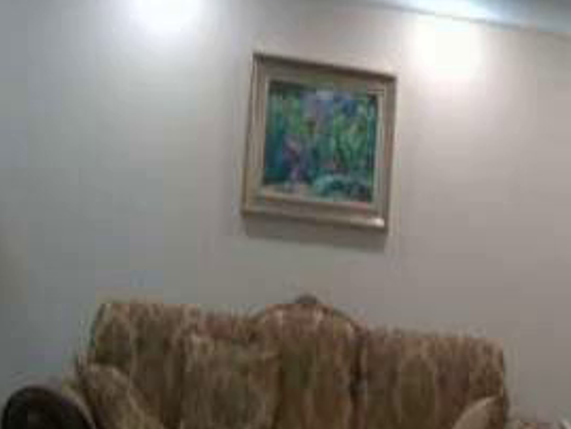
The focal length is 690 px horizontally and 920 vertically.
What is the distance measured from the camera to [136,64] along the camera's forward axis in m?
3.916

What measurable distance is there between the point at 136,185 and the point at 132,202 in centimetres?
7.1

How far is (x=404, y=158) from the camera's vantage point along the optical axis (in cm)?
383.4

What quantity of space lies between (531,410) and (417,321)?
751 millimetres

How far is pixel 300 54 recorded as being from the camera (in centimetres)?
390.9

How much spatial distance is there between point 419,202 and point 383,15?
82.1 centimetres

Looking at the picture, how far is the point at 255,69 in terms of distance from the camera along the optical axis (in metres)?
3.884

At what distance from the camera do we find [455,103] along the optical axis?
3864 millimetres

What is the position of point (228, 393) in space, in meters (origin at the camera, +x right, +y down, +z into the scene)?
(-0.252, 0.623, 3.244)

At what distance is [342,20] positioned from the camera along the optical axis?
3928 millimetres

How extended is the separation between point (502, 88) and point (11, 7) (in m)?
2.658

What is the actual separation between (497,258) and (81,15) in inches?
96.46

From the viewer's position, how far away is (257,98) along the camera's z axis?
152.31 inches

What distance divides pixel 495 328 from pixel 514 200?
56.0 centimetres

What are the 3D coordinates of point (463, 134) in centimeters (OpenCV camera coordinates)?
(101.8, -34.4, 384.2)

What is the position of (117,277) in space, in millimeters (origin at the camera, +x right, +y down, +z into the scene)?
(-850, 251, 3789)

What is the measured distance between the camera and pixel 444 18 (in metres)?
3.921

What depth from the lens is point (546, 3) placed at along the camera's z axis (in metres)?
3.902
